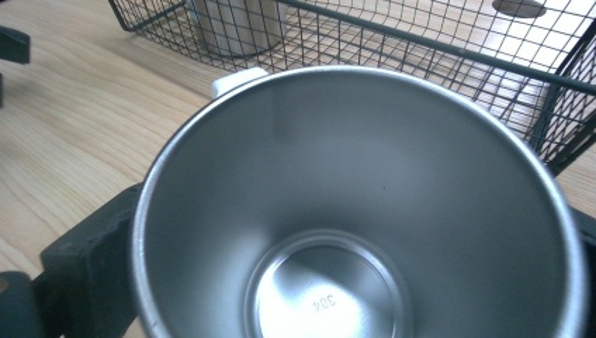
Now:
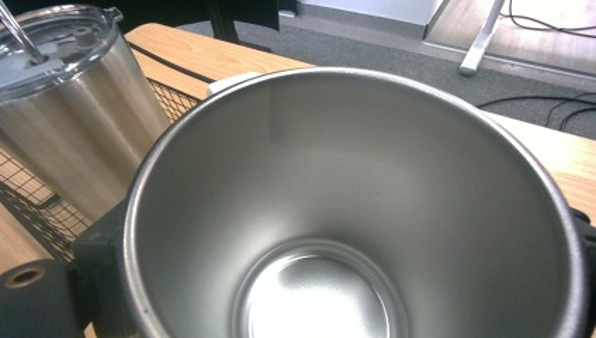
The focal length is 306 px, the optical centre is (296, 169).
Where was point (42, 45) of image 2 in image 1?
out of view
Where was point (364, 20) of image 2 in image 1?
out of view
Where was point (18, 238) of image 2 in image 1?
[108, 52]
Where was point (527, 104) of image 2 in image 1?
hidden
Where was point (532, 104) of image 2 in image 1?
hidden
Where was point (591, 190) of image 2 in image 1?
out of view
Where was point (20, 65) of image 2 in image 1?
out of view
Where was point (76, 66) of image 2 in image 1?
out of view
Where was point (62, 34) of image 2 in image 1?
out of view
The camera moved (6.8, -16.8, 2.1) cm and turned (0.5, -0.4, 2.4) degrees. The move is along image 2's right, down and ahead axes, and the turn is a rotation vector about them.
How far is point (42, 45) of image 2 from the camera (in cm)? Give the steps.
In image 1: out of view, so can't triangulate
Estimated depth ≈ 16.1 cm
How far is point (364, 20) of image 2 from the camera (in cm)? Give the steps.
In image 1: out of view, so can't triangulate
Estimated depth ≈ 165.8 cm
